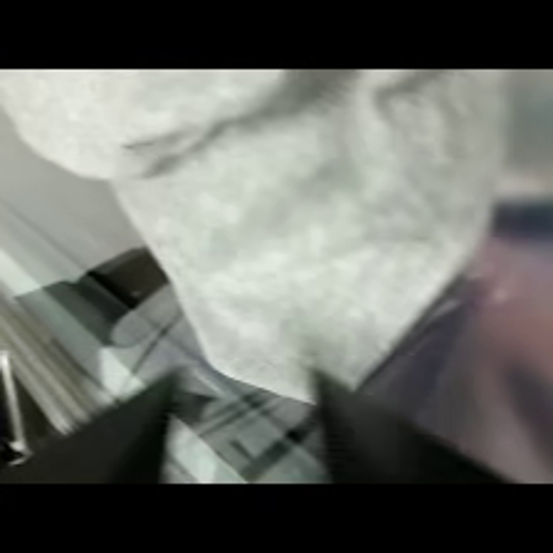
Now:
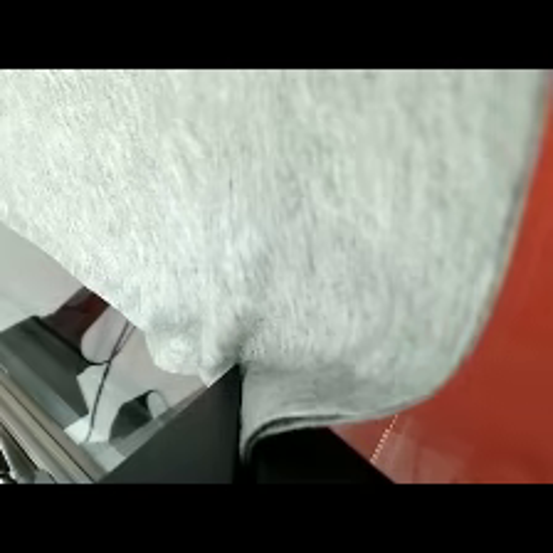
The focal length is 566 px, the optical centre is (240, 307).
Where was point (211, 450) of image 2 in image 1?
on the gripper
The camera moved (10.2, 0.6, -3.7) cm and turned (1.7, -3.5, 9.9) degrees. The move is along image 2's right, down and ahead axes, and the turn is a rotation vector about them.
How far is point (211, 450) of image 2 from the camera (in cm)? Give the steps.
Same point in image 1: it moves with the camera, so can't triangulate
Estimated depth ≈ 11.1 cm
